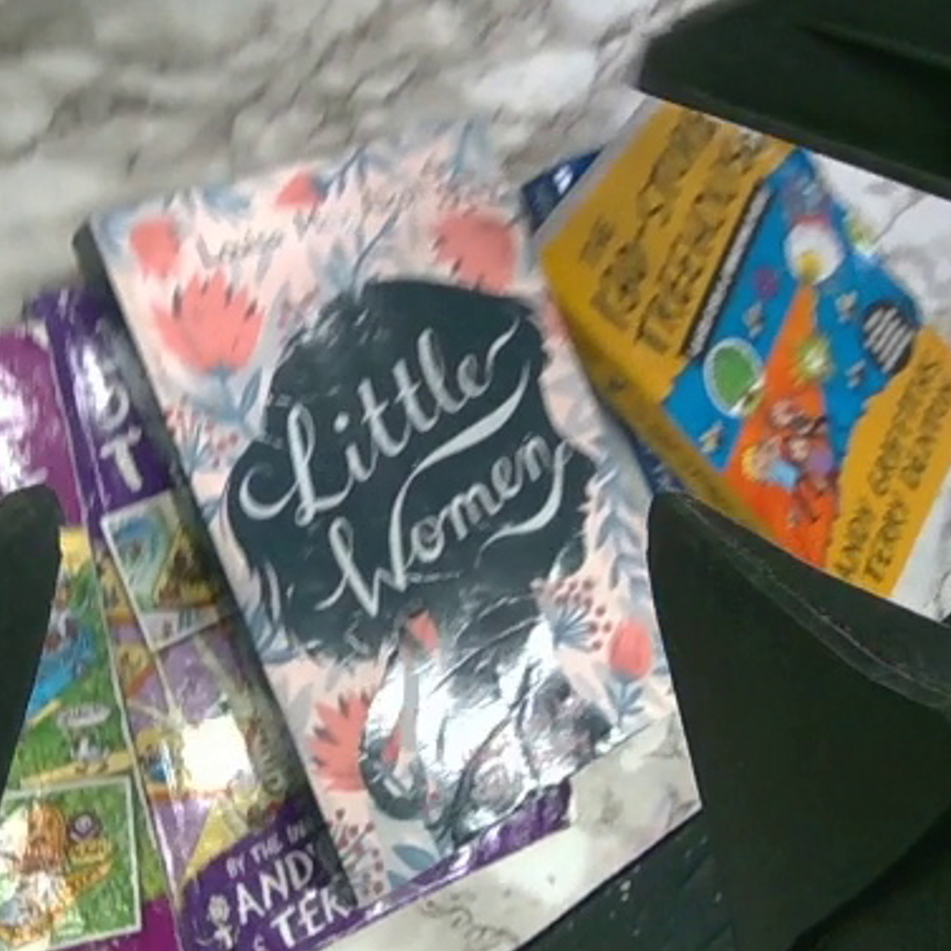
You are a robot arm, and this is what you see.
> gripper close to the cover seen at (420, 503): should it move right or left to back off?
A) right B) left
B
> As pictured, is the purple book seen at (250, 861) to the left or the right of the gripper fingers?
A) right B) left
B
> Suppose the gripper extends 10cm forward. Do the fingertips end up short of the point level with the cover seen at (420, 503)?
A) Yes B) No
B
